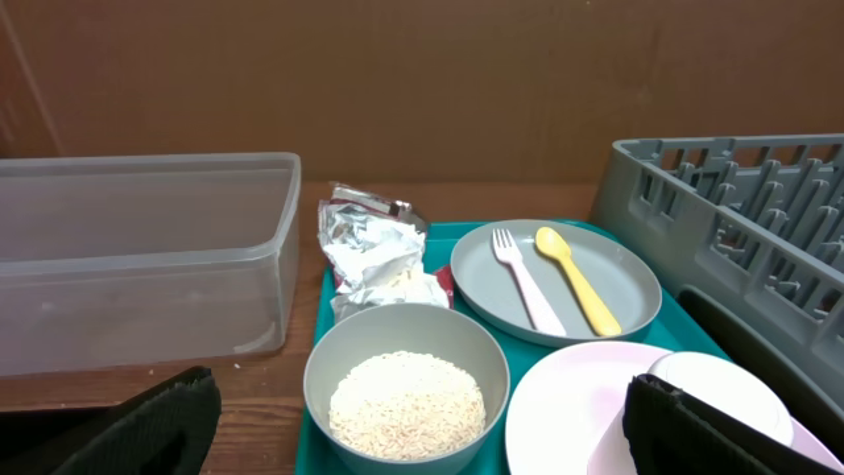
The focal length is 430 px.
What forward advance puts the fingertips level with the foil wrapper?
Depth-wise, along the approach, the foil wrapper lies in front of the fingers by 0.282 m.
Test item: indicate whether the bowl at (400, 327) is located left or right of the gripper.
Horizontally, the bowl at (400, 327) is offset from the gripper to the left.
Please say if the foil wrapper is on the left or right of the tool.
From the hand's current position, the foil wrapper is to the left.
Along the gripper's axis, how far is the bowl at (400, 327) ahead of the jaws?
The approach depth from the fingertips to the bowl at (400, 327) is about 0.174 m.
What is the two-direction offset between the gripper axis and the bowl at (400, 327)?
Aligning the claw with the bowl at (400, 327) in the gripper's own frame takes 0.017 m left and 0.117 m down.
